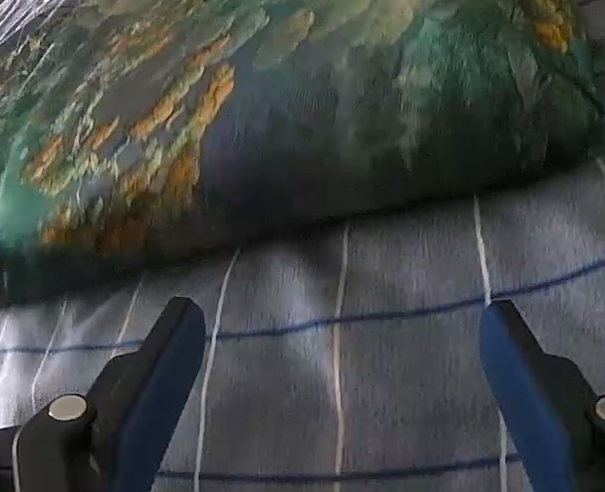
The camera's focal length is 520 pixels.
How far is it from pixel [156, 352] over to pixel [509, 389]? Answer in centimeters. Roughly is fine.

7 cm

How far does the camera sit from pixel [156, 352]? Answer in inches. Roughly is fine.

4 in

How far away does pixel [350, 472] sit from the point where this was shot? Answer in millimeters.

130 mm

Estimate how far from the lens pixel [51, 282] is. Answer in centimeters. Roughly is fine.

23 cm

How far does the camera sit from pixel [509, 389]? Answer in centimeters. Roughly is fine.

9 cm

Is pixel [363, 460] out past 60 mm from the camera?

yes

